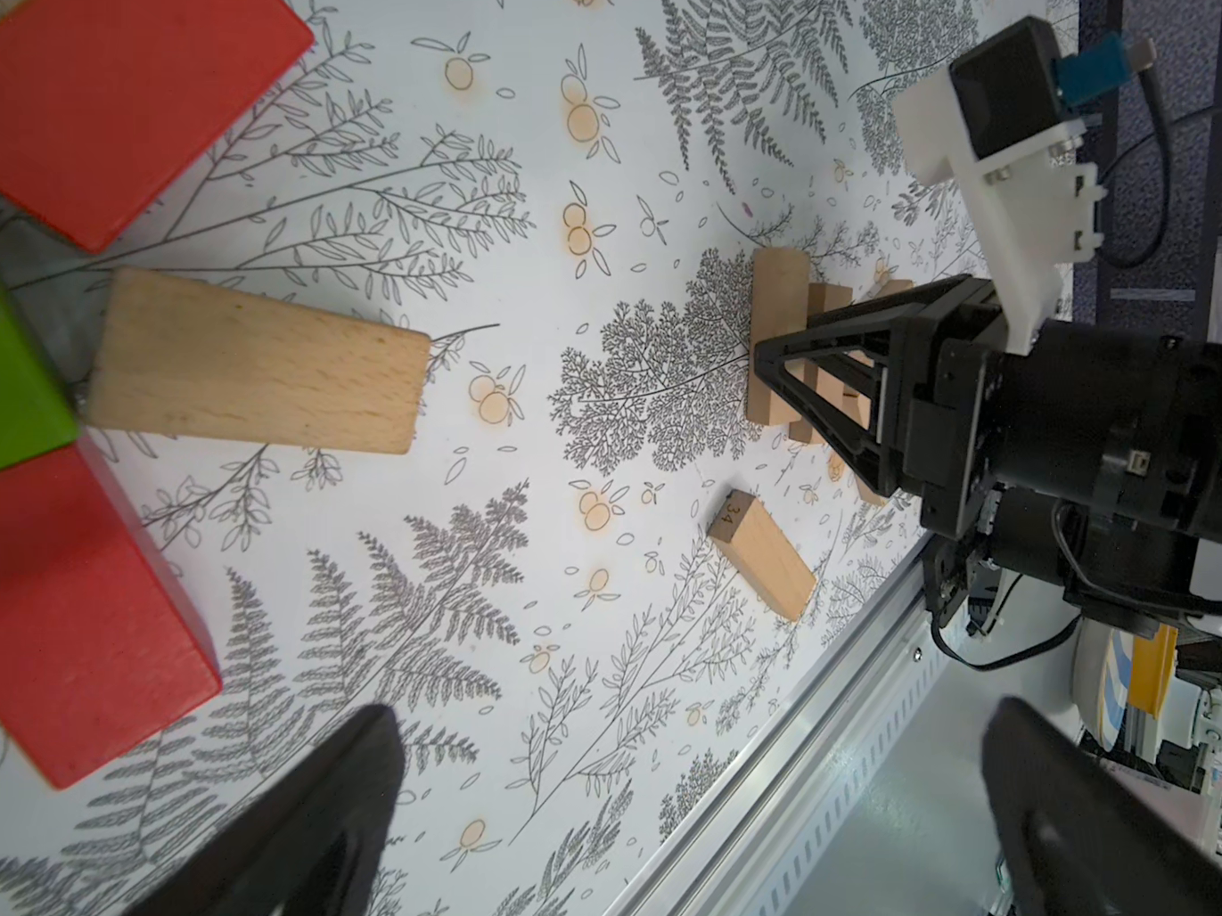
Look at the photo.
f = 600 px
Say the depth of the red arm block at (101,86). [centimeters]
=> 10.6 cm.
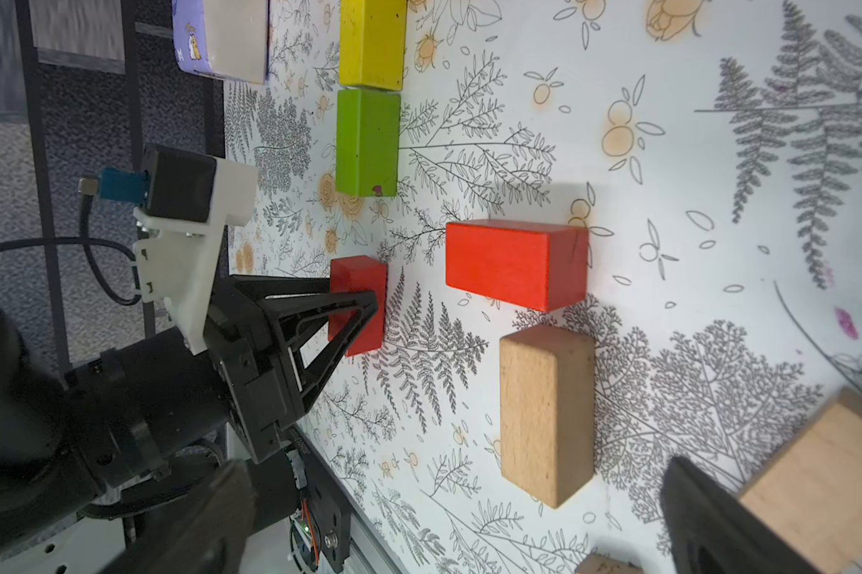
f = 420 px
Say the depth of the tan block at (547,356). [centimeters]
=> 16.3 cm.
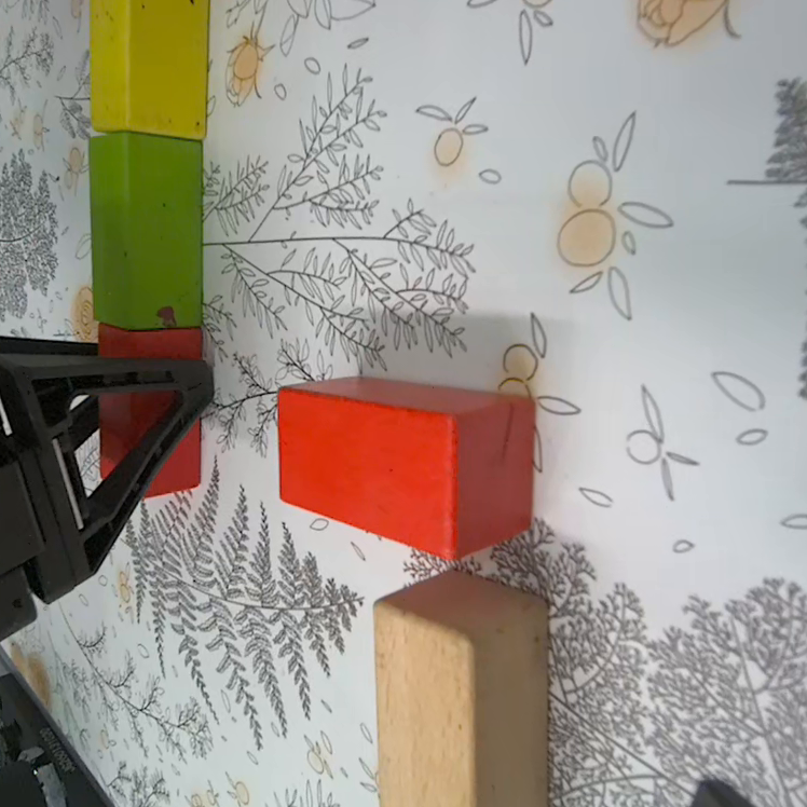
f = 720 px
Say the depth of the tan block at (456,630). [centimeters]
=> 15.3 cm.
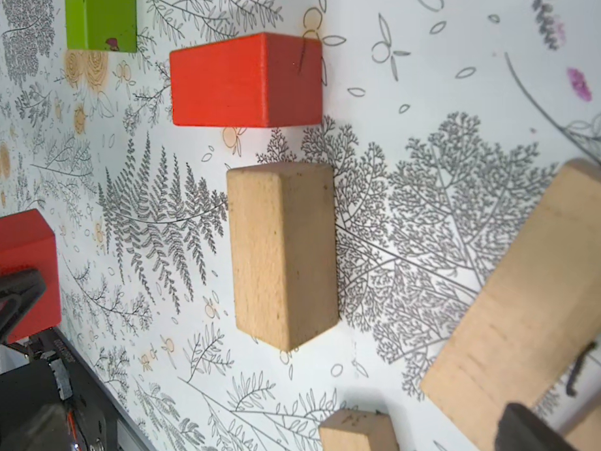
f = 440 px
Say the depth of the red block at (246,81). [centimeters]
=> 15.0 cm.
